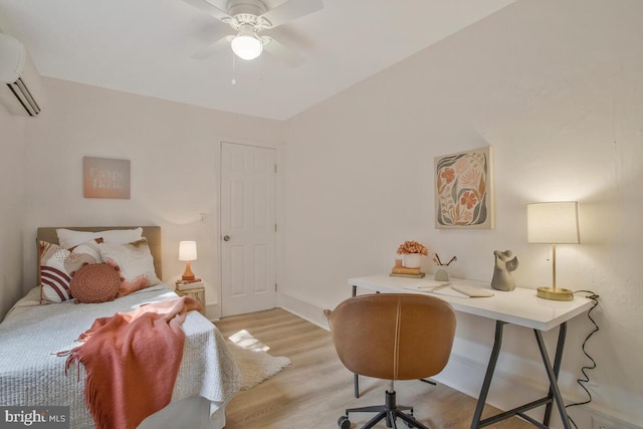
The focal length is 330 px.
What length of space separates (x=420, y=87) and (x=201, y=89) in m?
2.16

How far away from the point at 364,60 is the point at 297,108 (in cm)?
136

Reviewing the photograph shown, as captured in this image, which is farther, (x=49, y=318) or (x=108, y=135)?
(x=108, y=135)

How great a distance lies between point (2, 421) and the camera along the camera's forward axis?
134 cm

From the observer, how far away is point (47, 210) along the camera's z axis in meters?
3.02

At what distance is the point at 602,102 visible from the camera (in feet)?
5.63

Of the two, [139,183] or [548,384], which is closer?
[548,384]

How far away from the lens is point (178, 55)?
2.66 metres

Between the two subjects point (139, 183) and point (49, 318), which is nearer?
point (49, 318)

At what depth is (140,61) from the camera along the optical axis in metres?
2.75

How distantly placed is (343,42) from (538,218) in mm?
1790

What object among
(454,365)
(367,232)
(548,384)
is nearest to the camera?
(548,384)

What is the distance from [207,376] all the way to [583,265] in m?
2.09

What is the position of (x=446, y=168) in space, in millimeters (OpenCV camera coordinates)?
(922, -341, 2426)

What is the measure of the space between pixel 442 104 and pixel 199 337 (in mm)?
2280

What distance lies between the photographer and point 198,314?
6.88 ft

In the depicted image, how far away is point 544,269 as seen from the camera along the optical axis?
6.31 feet

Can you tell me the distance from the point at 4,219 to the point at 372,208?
288 cm

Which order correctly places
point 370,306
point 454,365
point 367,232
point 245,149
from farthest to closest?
point 245,149 > point 367,232 > point 454,365 > point 370,306

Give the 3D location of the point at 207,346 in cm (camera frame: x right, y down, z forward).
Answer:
(-61, 71, 177)

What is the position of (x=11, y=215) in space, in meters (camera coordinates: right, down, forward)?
(-2.43, 0.01, 2.58)

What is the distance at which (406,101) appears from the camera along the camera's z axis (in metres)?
2.77

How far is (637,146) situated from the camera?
1.60 m
